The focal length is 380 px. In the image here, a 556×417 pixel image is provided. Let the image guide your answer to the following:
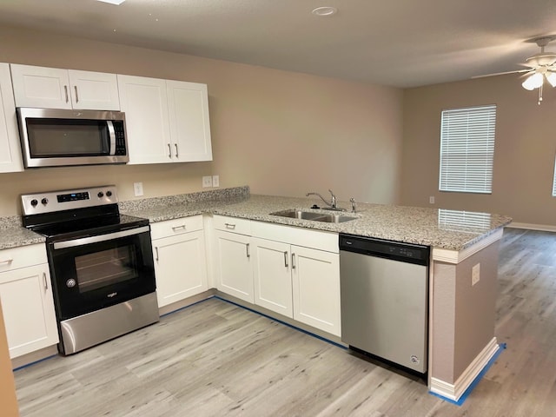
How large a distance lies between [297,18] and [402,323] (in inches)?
86.8

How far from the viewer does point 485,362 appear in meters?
2.38

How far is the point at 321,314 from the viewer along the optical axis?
267 cm

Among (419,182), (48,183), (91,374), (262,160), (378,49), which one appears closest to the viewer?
(91,374)

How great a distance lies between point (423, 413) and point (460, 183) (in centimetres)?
528

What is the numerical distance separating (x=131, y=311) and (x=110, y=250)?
20.8 inches

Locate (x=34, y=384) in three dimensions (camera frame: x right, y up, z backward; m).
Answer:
(-1.53, -1.11, -2.36)

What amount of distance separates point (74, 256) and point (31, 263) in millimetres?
249

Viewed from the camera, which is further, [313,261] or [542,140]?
[542,140]

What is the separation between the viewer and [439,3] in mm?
2543

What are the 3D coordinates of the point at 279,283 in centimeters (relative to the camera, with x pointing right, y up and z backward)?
(1, -59, -295)

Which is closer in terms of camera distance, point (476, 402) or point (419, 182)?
point (476, 402)

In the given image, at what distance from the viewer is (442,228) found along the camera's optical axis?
2234mm

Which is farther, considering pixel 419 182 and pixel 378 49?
pixel 419 182

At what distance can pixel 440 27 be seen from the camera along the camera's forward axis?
3.10 meters

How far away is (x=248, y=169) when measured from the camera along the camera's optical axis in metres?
4.34

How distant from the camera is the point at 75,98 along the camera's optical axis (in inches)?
108

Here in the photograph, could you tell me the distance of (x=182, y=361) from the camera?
8.40 feet

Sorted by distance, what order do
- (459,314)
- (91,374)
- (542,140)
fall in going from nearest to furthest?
(459,314) < (91,374) < (542,140)

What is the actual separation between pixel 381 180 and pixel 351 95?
1.67 metres

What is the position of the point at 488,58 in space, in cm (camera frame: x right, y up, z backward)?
(244, 174, -436)

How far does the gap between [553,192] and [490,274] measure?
13.9 feet

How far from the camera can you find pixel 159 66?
351cm
